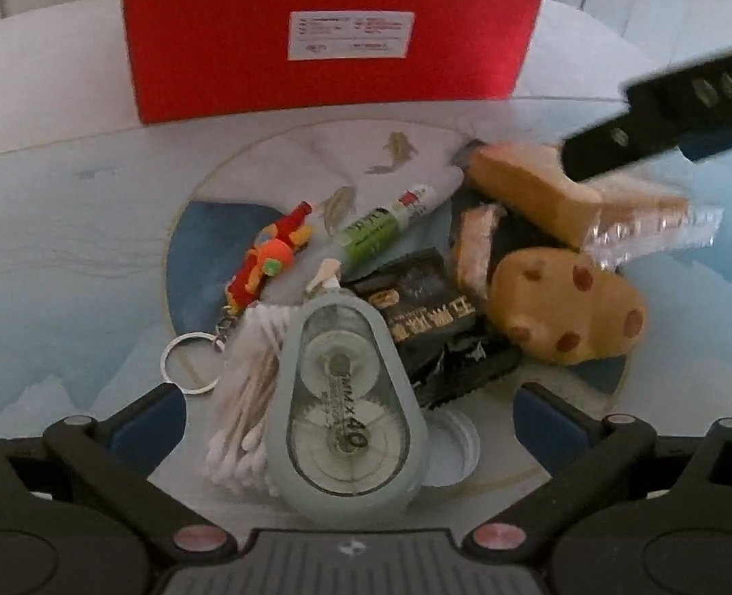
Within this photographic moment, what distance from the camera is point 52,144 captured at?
28.0 centimetres

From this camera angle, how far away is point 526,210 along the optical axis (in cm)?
24.1

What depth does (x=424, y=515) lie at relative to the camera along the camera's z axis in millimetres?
174

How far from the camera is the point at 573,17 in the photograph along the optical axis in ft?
1.805

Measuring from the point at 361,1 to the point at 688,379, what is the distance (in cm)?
28.4

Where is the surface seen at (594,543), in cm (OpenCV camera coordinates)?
(3.0, 3.3, 5.6)

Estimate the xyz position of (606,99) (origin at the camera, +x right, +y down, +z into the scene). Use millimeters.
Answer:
(223, -178, 405)

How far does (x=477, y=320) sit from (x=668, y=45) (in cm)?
236.6

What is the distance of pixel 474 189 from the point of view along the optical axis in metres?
0.290

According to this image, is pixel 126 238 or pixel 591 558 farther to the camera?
pixel 126 238

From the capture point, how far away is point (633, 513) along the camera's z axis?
0.061 meters

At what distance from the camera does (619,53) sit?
492mm

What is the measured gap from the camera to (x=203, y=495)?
0.552 ft

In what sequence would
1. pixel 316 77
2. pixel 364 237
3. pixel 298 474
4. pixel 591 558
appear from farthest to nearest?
pixel 316 77 → pixel 364 237 → pixel 298 474 → pixel 591 558

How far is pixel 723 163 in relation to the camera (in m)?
0.375

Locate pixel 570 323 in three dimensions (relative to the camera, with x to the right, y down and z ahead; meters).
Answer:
(0.081, 0.011, 0.190)

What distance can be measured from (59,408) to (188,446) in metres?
0.059

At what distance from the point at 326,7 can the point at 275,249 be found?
16.4 cm

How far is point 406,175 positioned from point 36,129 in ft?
0.847

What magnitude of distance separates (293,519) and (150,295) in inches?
4.72

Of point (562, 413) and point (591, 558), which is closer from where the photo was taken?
point (591, 558)

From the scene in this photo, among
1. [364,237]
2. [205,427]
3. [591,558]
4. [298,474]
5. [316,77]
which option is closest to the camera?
[591,558]

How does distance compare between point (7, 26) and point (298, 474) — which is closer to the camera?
point (298, 474)
